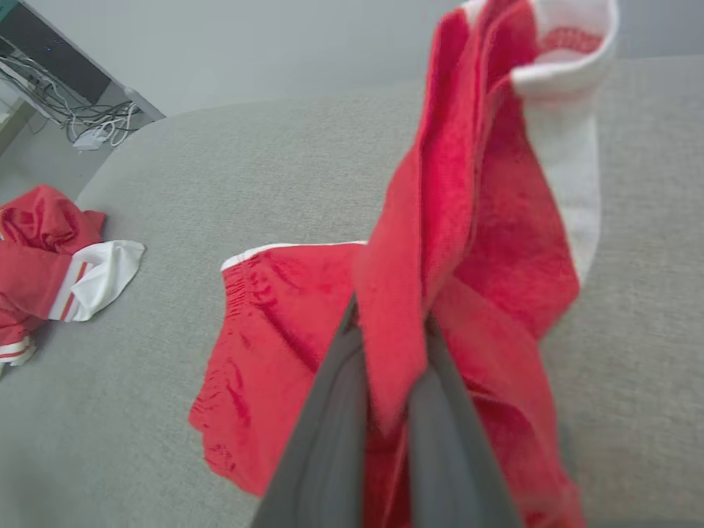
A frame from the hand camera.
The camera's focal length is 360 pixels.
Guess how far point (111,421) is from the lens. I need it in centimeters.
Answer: ~27.9 cm
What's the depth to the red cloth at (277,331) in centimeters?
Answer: ~18.4 cm
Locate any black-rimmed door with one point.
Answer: Not found
